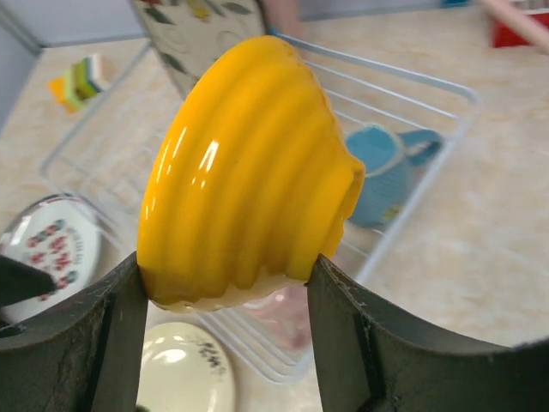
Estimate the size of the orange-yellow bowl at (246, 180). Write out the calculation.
Real size ≈ 9.7 cm
Edges: (200, 310), (306, 64)
Size in pixels = √((306 - 200)² + (310 - 64)²) = 268 px
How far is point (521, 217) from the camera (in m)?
0.38
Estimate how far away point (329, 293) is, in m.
0.11
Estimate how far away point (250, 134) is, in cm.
11.5
